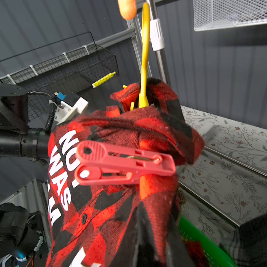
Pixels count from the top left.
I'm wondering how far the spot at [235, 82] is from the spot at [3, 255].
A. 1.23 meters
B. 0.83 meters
B.
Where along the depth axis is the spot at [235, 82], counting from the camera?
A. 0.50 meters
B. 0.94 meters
A.
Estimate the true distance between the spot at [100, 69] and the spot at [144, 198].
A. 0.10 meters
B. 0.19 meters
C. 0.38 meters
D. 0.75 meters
D.
